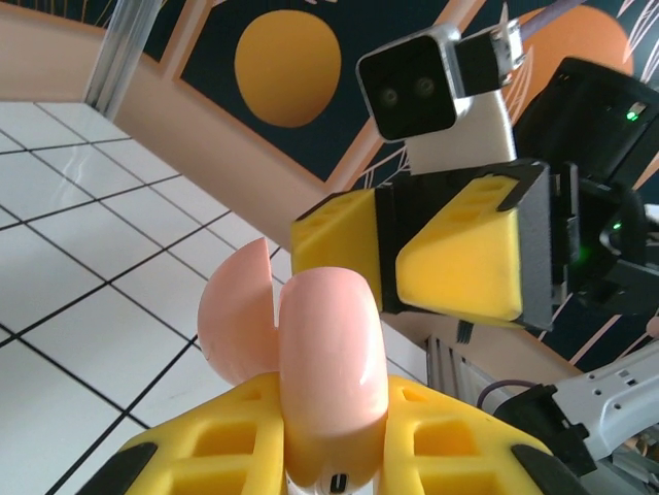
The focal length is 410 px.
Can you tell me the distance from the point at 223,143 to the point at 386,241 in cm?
58.8

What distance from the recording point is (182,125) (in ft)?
2.36

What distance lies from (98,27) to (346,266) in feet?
2.27

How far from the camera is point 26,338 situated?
1.005ft

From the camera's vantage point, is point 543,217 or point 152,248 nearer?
point 543,217

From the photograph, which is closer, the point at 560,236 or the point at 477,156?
the point at 560,236

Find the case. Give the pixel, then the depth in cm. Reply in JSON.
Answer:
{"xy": [324, 361], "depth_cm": 6.9}

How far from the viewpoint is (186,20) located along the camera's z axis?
662 millimetres

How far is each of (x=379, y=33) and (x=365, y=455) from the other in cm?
65.9

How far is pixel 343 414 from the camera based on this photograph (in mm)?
66

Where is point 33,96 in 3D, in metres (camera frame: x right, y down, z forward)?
(-0.433, -0.225, 0.593)

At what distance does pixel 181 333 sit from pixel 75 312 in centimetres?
9.5

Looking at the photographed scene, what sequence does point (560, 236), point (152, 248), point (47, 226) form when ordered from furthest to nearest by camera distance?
point (152, 248) → point (47, 226) → point (560, 236)

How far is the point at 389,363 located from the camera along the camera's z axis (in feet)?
1.92

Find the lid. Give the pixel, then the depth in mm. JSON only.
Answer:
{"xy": [235, 310], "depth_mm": 97}

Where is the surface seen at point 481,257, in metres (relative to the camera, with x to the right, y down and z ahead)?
(0.044, 0.002, 0.117)

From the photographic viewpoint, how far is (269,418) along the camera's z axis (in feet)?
0.23

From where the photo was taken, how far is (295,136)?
0.69 m

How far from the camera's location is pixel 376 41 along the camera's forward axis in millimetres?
618
